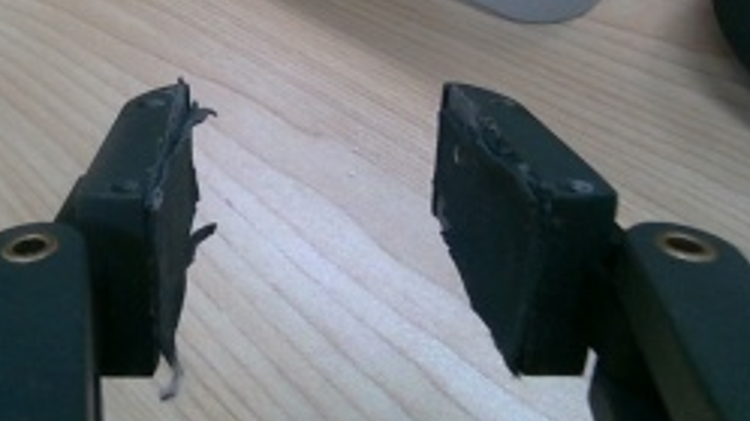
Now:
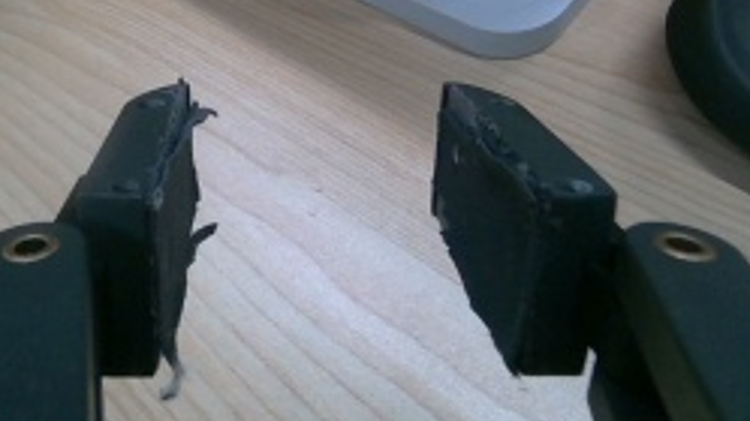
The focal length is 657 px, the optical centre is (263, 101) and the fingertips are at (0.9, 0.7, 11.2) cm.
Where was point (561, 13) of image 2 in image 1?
out of view
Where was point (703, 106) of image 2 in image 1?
out of view
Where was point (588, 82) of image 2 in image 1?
[631, 46]
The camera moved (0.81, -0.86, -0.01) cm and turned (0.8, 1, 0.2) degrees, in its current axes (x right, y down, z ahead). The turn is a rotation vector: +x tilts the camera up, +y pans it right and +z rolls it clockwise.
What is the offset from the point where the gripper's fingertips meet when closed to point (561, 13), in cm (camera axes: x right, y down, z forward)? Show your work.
In image 1: out of view, so can't triangulate
Depth ≈ 20.5 cm
Right of the camera = (x - centre x) * depth / focal length = (561 - 263) * 20.5 / 657 = 9.3 cm
Down from the camera = (y - centre y) * depth / focal length = (13 - 101) * 20.5 / 657 = -2.7 cm
Offset = (right, down, depth) - fingertips = (9.3, -2.7, 20.5) - (0.9, 0.7, 11.2) = (8.4, -3.4, 9.3) cm
Would closing now pinch that exact spot? no
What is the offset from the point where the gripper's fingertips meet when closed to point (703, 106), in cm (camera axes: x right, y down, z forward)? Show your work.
In image 1: out of view, so can't triangulate
Depth ≈ 17.6 cm
Right of the camera = (x - centre x) * depth / focal length = (703 - 263) * 17.6 / 657 = 11.8 cm
Down from the camera = (y - centre y) * depth / focal length = (106 - 101) * 17.6 / 657 = 0.1 cm
Offset = (right, down, depth) - fingertips = (11.8, 0.1, 17.6) - (0.9, 0.7, 11.2) = (10.9, -0.6, 6.4) cm
Would closing now pinch that exact spot? no
